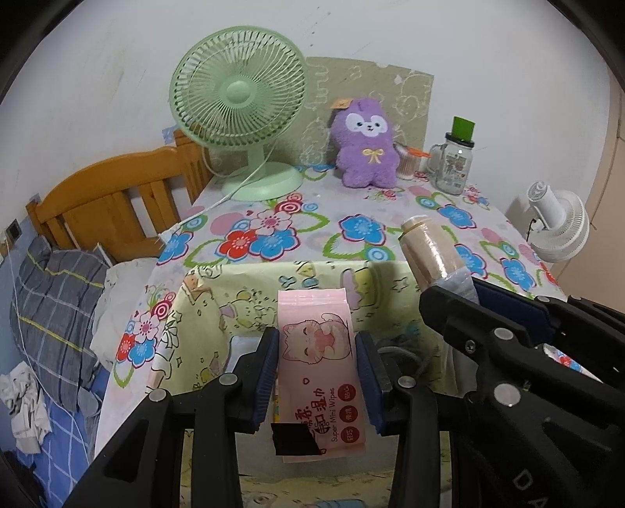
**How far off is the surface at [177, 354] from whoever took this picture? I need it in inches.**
Approximately 5.0 in

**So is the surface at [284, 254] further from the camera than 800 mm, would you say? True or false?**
False

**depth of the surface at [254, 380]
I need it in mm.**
Approximately 79 mm

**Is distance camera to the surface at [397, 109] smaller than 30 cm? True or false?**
False

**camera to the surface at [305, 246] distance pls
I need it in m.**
Approximately 0.336 m

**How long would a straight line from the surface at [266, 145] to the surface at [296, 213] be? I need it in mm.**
Approximately 262 mm

